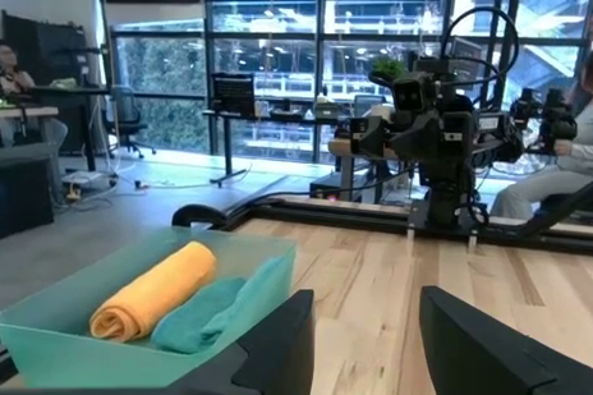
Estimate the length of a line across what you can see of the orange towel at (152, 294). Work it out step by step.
Real size ~ 4.5 cm
Edge pixels: (138, 277), (167, 313)
Size in pixels = sqrt((167 - 138)**2 + (313 - 277)**2) = 46 px
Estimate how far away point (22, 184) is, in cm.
224.5
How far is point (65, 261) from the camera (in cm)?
192.1
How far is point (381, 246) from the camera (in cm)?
61.5
